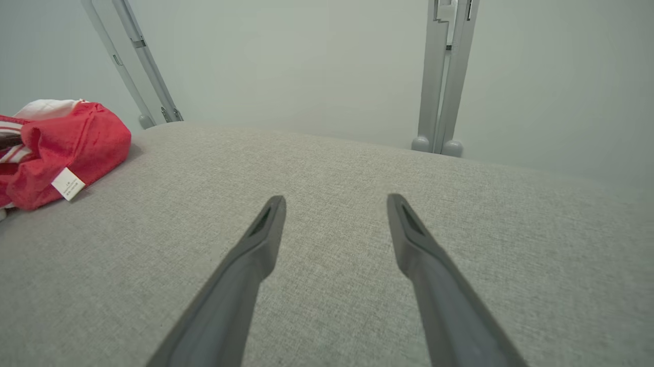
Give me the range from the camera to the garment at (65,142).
288 mm.

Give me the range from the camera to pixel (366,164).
275 mm.

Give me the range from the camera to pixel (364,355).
128 mm.

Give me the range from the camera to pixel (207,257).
191 mm.

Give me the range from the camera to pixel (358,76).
567 mm.

